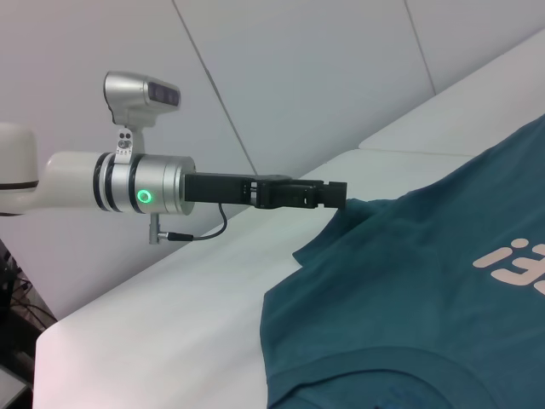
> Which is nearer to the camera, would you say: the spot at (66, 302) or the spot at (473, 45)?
The spot at (66, 302) is closest.
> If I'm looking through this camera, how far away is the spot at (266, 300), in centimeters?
Depth: 55.9 centimetres.
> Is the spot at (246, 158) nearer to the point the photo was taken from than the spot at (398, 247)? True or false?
False.
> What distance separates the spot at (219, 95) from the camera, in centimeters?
Depth: 89.9 centimetres.
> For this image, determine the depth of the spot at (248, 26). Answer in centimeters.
Close to 88.7 centimetres.
